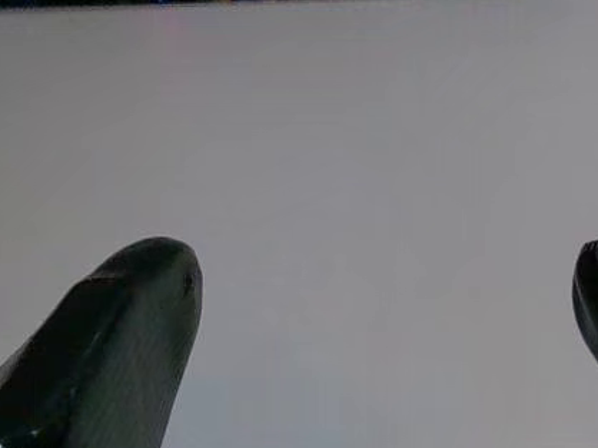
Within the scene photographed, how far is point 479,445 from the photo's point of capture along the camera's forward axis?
0.19 meters

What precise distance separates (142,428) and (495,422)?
0.15m

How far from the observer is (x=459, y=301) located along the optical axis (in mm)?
251

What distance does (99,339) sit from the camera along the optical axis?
2.72 inches

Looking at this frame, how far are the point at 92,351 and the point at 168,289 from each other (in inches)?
0.87

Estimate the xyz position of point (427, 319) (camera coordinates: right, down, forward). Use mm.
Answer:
(54, 41, 244)

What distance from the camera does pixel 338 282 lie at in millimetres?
270

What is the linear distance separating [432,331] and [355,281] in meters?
0.05

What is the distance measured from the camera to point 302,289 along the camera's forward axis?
0.27 meters

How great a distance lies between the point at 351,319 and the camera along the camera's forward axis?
25.0cm

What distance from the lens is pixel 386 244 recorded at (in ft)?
0.95

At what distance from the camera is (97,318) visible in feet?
0.23

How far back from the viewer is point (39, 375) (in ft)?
0.21

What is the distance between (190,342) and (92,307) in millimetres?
34

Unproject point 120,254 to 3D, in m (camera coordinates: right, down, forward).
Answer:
(-0.026, 0.004, 0.088)

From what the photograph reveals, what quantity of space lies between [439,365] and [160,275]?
16.3cm

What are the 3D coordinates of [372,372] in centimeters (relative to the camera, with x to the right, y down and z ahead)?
(2.9, 5.8, 22.5)
